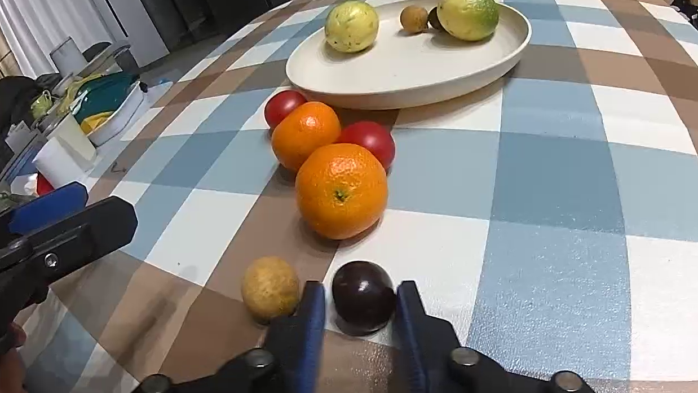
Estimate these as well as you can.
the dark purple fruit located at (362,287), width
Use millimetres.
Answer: 22
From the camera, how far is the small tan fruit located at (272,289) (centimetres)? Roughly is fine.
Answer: 13
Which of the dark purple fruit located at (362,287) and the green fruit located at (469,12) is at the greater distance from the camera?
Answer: green fruit
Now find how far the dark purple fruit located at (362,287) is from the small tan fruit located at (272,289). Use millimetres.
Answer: 38
